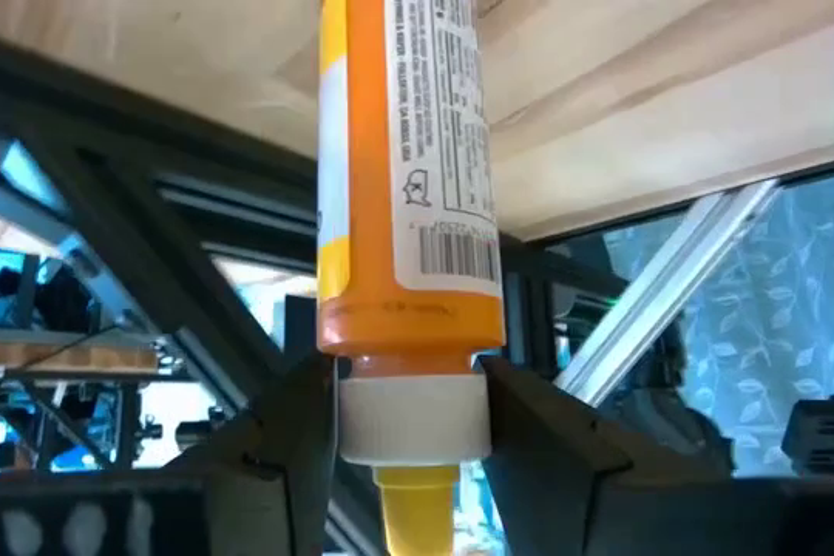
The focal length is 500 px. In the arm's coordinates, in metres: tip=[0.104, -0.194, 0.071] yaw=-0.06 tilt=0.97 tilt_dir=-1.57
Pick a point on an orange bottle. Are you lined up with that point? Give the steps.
Orange bottle: at (406, 170)
Spot straight below the gripper: (376, 55)
Gap right in the image ≈ 0.001 m
Gap up in the image ≈ 0.029 m (as if seen from straight overhead; perspective puts the point's pixel below the landing spot)
Image right, in the arm's axes = (cos(yaw), sin(yaw)) = (cos(-0.06), sin(-0.06)) = (0.998, -0.060)
Image up, in the arm's axes = (-sin(yaw), cos(yaw)) = (0.060, 0.998)
Move = gap right · image right + gap up · image up = 0.001 · (0.998, -0.060) + 0.029 · (0.060, 0.998) = (0.003, 0.029) m
Target = tip + move = (0.104, -0.194) + (0.003, 0.029) = (0.107, -0.165) m
Length of the move = √(0.003² + 0.029²) = 0.029 m
Lined up (within 0.02 m)? 0.029 ≥ 0.02, so no
